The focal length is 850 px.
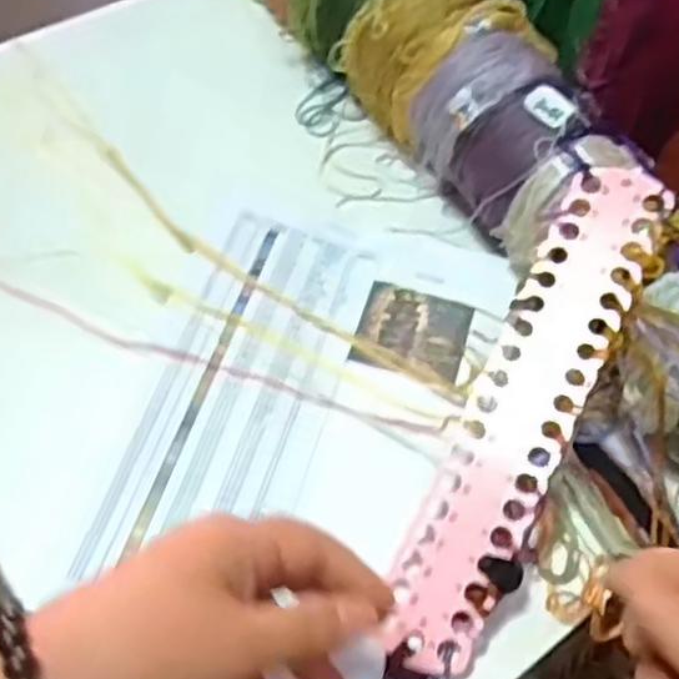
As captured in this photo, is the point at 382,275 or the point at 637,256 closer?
the point at 637,256

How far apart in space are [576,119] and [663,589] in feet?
1.041

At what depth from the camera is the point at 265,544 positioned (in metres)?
0.321

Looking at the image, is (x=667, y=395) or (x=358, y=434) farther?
(x=358, y=434)

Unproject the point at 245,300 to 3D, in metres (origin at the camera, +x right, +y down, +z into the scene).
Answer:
(-0.060, -0.025, 0.547)

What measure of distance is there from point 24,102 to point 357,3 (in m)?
0.247

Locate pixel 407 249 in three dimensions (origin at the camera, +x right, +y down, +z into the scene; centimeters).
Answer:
(4.6, -6.1, 57.9)

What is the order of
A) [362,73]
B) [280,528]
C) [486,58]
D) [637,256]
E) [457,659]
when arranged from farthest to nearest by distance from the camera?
[362,73], [486,58], [637,256], [457,659], [280,528]

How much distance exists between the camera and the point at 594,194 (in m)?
0.485

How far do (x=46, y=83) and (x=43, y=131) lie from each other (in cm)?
4.9

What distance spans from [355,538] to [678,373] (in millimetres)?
194

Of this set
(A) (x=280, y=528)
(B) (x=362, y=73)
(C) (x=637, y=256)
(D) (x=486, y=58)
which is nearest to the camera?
(A) (x=280, y=528)

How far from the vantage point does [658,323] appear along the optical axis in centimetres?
45.0

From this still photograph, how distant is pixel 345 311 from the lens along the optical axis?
54.7cm

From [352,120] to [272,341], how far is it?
0.209 m

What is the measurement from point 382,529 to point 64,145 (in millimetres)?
353

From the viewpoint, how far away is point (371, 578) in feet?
1.115

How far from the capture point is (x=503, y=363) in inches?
18.46

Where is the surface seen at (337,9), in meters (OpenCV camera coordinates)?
(-0.001, -0.236, 0.623)

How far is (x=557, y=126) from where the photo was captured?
1.687 feet

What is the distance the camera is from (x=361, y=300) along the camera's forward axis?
0.551 m

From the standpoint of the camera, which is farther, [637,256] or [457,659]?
[637,256]

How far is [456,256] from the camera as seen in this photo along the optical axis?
57.3 centimetres
